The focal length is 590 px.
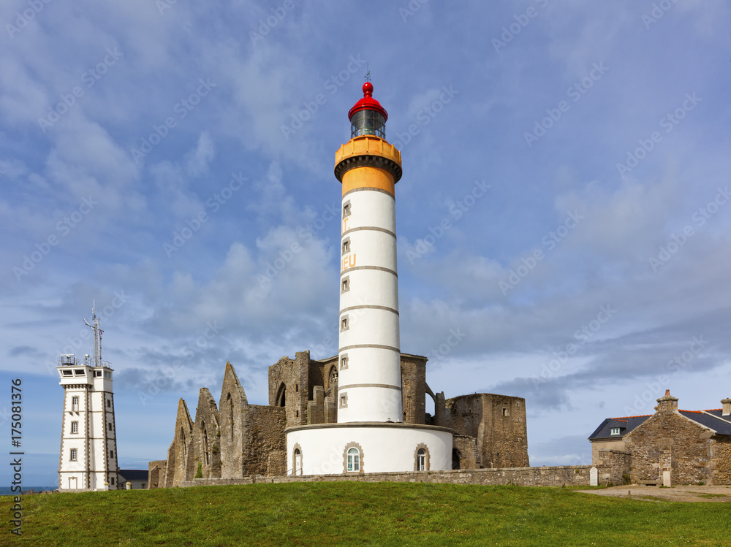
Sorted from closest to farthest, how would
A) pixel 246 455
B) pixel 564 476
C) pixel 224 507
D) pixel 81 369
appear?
pixel 224 507, pixel 564 476, pixel 246 455, pixel 81 369

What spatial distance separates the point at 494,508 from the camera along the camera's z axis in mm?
18750

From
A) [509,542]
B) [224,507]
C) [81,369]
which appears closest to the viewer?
[509,542]

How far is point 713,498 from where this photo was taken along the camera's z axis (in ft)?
69.9

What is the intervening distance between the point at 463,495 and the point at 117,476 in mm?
47375

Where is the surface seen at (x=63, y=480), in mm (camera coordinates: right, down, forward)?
(-27612, 18898, 53562)

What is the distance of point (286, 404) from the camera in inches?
1471

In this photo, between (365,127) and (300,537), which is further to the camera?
(365,127)

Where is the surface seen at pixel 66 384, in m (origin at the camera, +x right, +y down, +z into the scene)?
(-29.12, 10.81, 57.03)

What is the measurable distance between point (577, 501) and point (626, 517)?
224 cm

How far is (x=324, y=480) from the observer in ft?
85.8

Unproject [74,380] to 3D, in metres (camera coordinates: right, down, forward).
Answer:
(-28.29, 10.43, 56.94)

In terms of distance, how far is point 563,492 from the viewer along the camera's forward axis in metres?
21.6

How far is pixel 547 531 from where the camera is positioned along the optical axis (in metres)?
16.3

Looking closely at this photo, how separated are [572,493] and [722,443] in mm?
8696

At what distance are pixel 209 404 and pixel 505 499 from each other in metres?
27.0

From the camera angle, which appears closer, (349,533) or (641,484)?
(349,533)

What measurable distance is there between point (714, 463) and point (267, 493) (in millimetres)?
19064

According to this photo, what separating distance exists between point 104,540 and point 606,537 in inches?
509

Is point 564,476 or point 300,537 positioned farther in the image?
point 564,476

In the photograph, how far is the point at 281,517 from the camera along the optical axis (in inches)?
661

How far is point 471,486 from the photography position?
22.7 metres

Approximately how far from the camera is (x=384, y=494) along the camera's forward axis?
1997 cm
